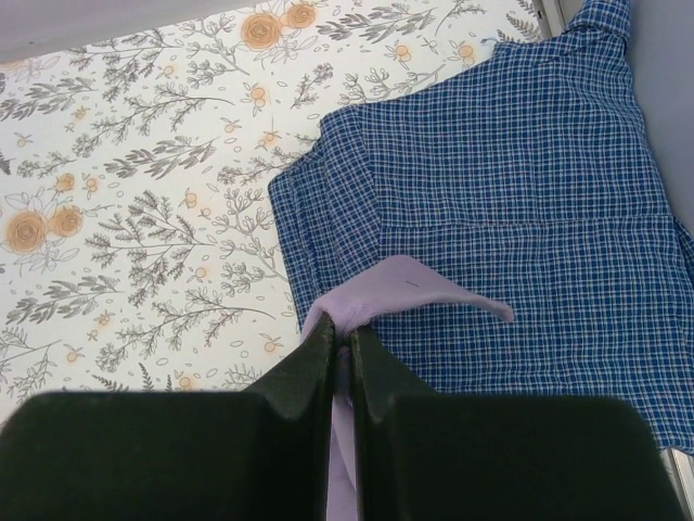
Judge whether the spot at pixel (252, 370) lies more than 200 mm away from the camera. Answer yes or no. yes
Which has the larger distance to the camera, the spot at pixel (660, 197) or the spot at pixel (33, 323)? the spot at pixel (33, 323)
Compute the depth of the spot at pixel (459, 416) in camera coordinates. 33 mm
How far apart are the spot at pixel (33, 323) and the spot at pixel (181, 310) in real space, point to point? 139 mm
Any idea how far the spot at pixel (252, 370) is from the spot at pixel (660, 197)? 347 mm
How distant is the spot at pixel (20, 358) from the spot at pixel (311, 264)? 273 mm
depth from camera for the spot at pixel (181, 310) 367 mm
Estimate the camera's range to the spot at pixel (20, 358). 372 mm
